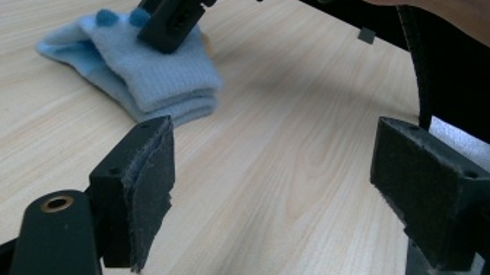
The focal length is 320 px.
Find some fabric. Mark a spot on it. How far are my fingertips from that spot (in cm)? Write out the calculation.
Where the fingertips would meet: pixel (273, 139), depth ~ 11.4 cm
Fabric: pixel (161, 85), depth ~ 19.5 cm
Forward = object depth - fingertip depth = 19.5 - 11.4 = 8.1 cm
Right of the fingertips ~ -6.2 cm
Down from the fingertips ~ -2.8 cm
Straight-line distance = sqrt(forward**2 + right**2 + down**2) = sqrt(8.1**2 + (-6.2)**2 + (-2.8)**2) = 10.6 cm
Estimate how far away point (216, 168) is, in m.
0.194
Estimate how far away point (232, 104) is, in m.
0.246
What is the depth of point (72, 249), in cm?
5.3
